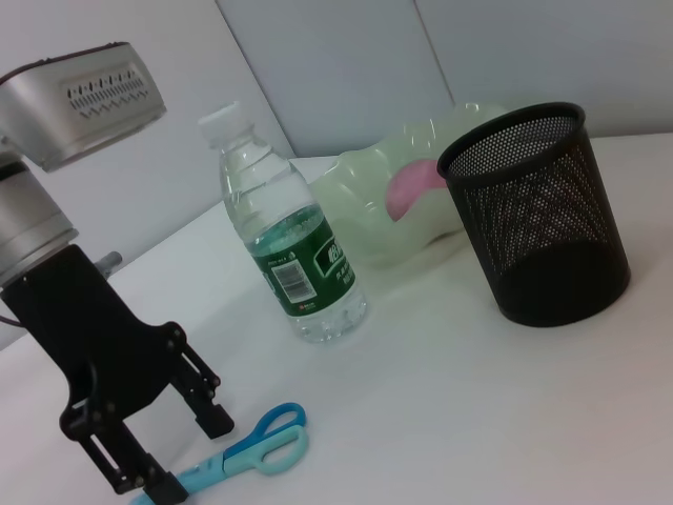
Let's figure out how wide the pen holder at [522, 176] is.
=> 0.076 m.
